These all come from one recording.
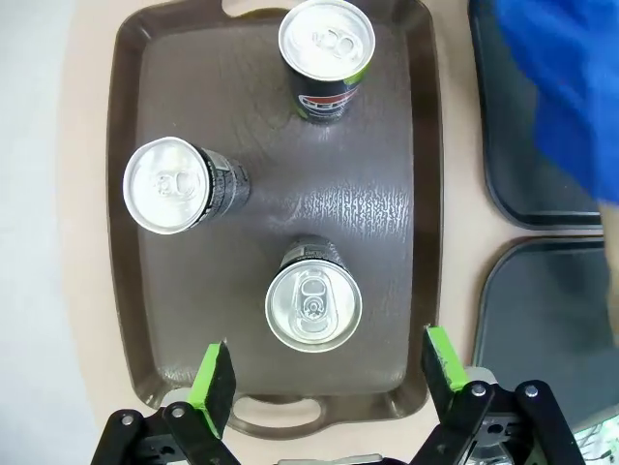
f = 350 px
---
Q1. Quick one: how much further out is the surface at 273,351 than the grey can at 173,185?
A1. The camera's distance to the surface at 273,351 is greater than its distance to the grey can at 173,185 by 135 mm.

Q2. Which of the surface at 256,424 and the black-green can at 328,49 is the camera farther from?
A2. As for the surface at 256,424 and the black-green can at 328,49, the farther away is the surface at 256,424.

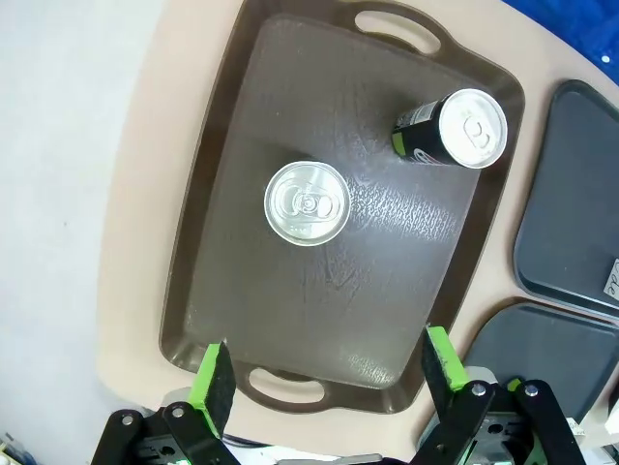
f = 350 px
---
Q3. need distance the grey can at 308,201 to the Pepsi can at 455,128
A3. The distance of the grey can at 308,201 from the Pepsi can at 455,128 is about 103 mm.

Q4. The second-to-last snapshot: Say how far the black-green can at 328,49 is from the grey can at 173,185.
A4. From the black-green can at 328,49 to the grey can at 173,185 it is 109 mm.

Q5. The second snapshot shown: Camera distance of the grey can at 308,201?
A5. The range from the camera to the grey can at 308,201 is 208 mm.

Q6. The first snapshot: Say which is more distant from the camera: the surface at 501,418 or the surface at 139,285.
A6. Comparing the surface at 139,285 and the surface at 501,418, the more distant object is the surface at 139,285.

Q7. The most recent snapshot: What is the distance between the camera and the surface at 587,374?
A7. The camera is separated from the surface at 587,374 by 399 mm.

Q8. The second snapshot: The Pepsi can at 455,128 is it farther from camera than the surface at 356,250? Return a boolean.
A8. false

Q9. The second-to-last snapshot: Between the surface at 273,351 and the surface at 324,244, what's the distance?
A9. The straight-line distance between the surface at 273,351 and the surface at 324,244 is 113 mm.

